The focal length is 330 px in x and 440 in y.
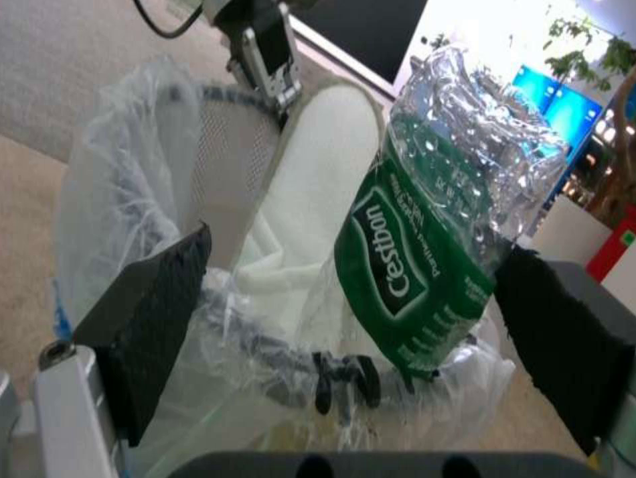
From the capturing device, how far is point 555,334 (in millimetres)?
90

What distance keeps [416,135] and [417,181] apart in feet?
0.04

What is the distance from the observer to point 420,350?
4.51 inches

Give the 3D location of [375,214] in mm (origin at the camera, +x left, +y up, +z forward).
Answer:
(-20, 7, 116)

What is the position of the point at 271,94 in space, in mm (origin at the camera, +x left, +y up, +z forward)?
(36, 84, 252)

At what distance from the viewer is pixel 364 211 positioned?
120mm

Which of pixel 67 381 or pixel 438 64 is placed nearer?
pixel 67 381

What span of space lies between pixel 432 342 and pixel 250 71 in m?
0.22

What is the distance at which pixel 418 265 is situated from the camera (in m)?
0.11

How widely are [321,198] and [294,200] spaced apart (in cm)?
2.0

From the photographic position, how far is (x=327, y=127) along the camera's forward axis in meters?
0.26

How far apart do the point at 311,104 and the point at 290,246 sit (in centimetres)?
8.6

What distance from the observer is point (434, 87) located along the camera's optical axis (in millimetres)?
113

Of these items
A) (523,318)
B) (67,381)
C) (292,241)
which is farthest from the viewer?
(292,241)

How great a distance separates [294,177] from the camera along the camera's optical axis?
24.9cm

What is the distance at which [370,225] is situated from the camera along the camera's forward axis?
11.8cm

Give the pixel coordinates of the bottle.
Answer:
[442,247]

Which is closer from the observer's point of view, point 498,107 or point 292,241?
point 498,107
